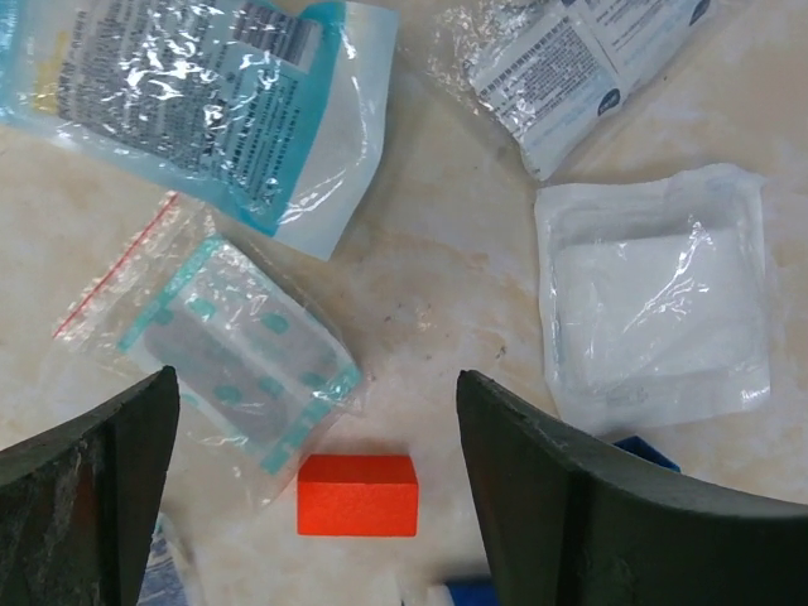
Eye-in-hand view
With the gripper opened to 0.6 inches, will the orange block fit between the fingers? Return a boolean. false
Roughly how long would you say the orange block is? A rough figure will do. 2 inches
Estimate the real-world distance between the gauze pack @ column 652, row 251 and the orange block @ column 359, row 491. A rough figure will do. 6 inches
